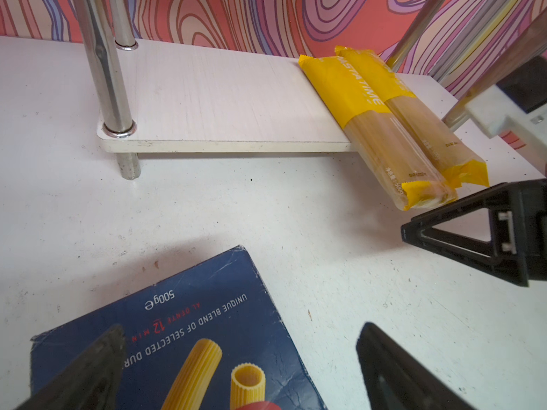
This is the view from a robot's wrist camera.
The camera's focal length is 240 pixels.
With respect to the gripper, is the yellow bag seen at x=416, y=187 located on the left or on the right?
right

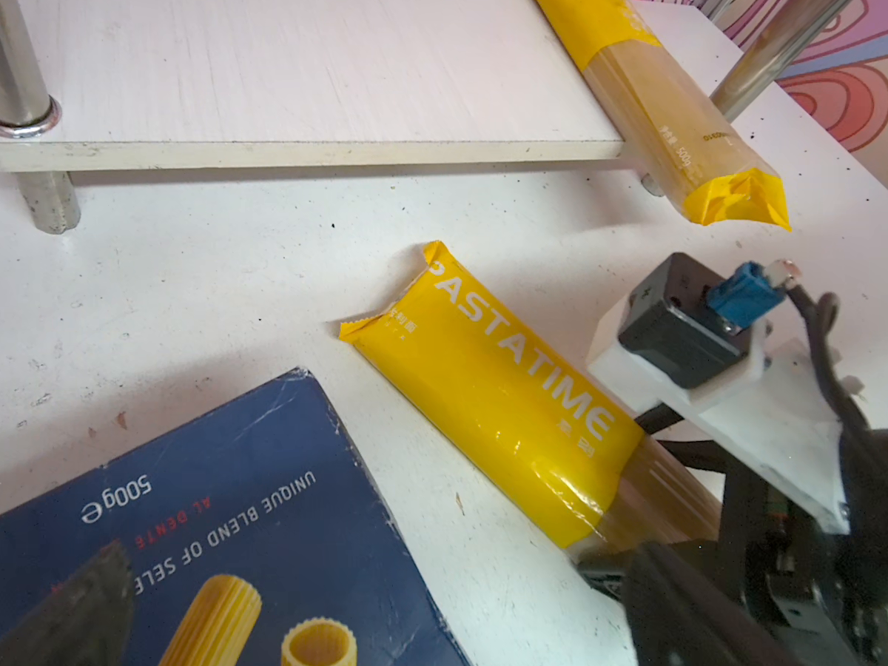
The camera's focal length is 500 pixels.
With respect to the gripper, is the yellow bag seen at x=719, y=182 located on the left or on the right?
right

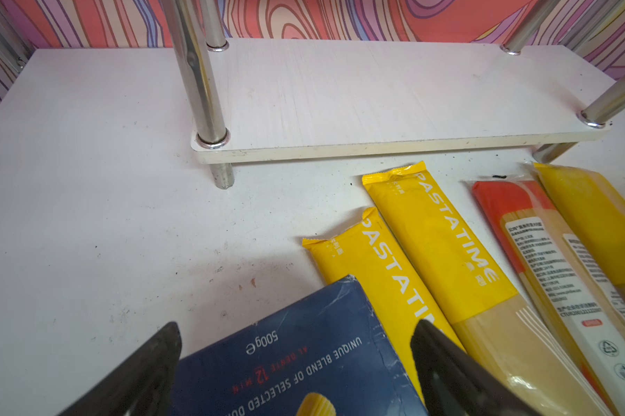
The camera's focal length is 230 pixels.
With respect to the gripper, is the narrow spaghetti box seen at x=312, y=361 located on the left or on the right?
right

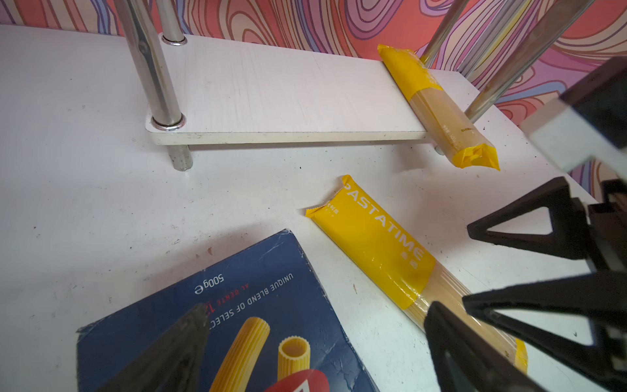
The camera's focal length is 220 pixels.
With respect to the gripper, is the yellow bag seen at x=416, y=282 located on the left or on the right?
right

